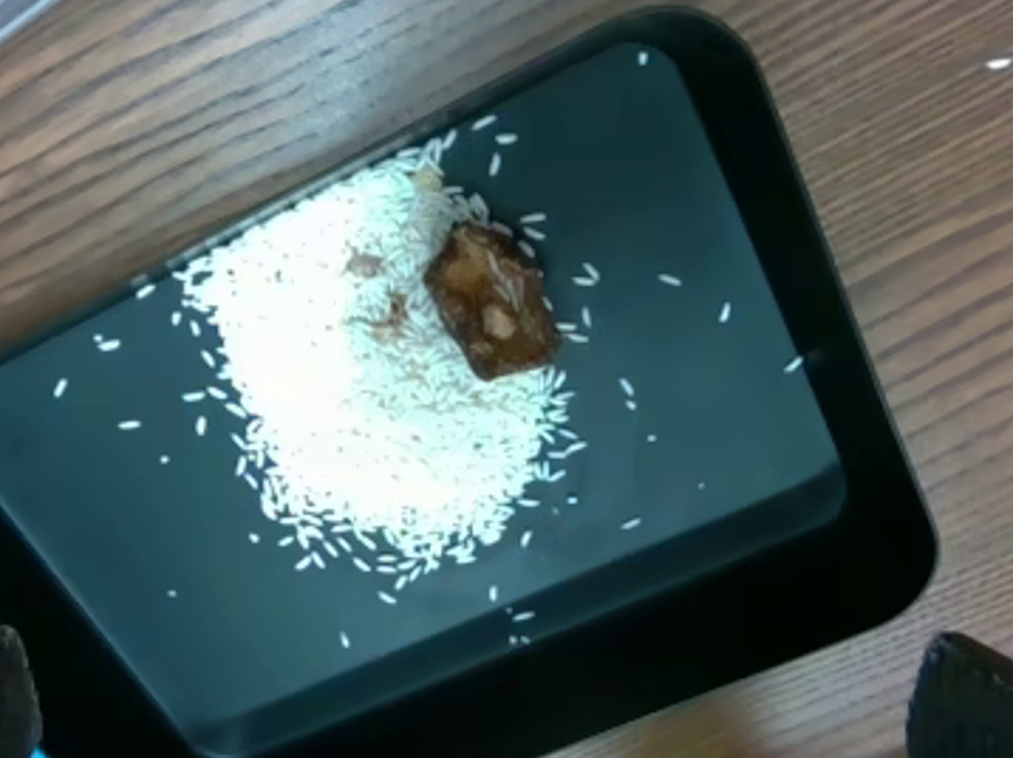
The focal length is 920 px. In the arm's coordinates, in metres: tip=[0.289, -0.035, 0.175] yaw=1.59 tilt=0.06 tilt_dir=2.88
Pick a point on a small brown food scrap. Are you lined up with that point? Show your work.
Small brown food scrap: at (485, 281)
Going straight down, the gripper lands at: (461, 254)
Offset right in the image: about 0.006 m
Offset up in the image: about -0.007 m
Image right, in the arm's axes = (cos(yaw), sin(yaw)) = (cos(1.59), sin(1.59)) = (-0.019, 1.000)
Image up, in the arm's axes = (-sin(yaw), cos(yaw)) = (-1.000, -0.019)
Move = offset right * image right + offset up * image up = 0.006 * (-0.019, 1.000) + (-0.007) * (-1.000, -0.019) = (0.007, 0.006) m
Goal = tip + move = (0.289, -0.035) + (0.007, 0.006) = (0.296, -0.029) m
Distance to move = sqrt(0.007^2 + 0.006^2) = 0.009 m
Lined up (within 0.02 m)? 0.009 < 0.02, so yes
